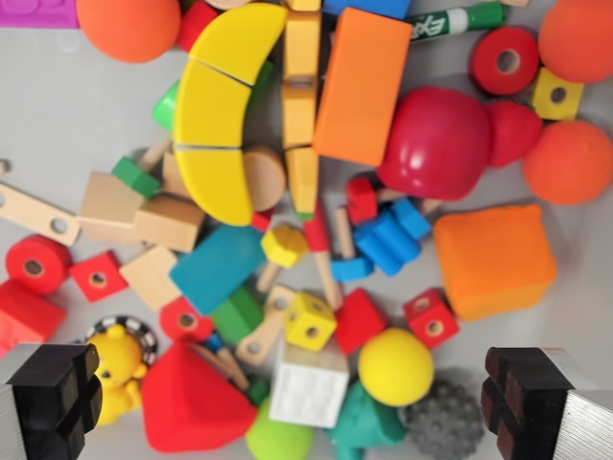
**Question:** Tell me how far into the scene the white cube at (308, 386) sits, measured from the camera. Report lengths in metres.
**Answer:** 0.392

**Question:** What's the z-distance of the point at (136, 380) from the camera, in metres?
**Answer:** 0.437

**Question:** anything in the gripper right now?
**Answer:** no, it looks empty

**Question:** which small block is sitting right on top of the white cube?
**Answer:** a yellow one with a hole

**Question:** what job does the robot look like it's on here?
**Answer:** picking from scattered toys and blocks

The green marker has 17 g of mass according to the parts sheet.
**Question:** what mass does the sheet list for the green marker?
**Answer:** 17 g

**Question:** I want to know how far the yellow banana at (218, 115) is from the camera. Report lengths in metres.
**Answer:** 0.302

